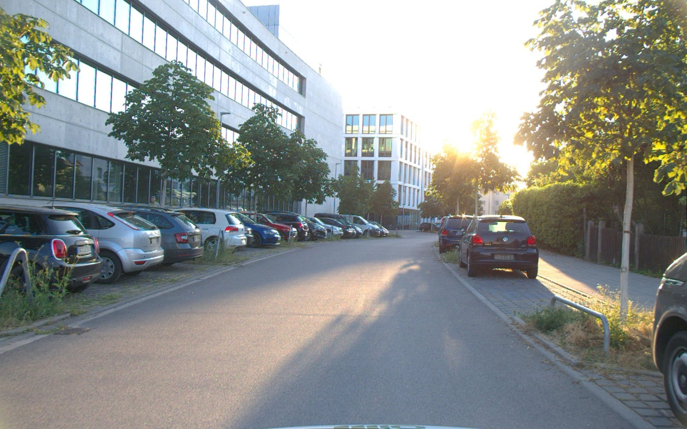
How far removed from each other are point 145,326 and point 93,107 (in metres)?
17.6

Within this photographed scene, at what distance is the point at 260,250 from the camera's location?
22.4 meters

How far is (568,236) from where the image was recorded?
21179 mm

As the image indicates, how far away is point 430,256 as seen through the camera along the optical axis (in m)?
20.6

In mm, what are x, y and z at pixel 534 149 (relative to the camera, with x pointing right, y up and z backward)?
(2505, 794, -7794)

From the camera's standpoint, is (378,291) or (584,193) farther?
(584,193)

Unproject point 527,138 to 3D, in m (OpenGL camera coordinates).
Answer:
(2.24, 0.87, -7.27)

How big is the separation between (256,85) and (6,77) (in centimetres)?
3399

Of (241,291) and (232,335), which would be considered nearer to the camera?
(232,335)

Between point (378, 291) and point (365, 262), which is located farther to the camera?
point (365, 262)

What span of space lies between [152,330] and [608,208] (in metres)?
19.5

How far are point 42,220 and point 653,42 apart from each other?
8.91m

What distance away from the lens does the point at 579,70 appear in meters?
6.56

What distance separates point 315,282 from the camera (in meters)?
12.5

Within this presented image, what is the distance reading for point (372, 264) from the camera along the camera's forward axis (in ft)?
55.3

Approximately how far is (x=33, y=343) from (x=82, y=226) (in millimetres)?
3508

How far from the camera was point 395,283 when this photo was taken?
12.4m

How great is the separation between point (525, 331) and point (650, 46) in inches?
140

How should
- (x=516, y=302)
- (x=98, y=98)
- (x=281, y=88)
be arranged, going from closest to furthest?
(x=516, y=302) < (x=98, y=98) < (x=281, y=88)

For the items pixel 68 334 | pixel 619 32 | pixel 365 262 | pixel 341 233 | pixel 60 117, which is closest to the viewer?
pixel 619 32

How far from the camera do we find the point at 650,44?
5.94 m

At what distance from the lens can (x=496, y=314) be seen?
28.9 feet

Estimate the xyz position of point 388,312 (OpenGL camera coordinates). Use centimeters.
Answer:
(60, -147, -880)
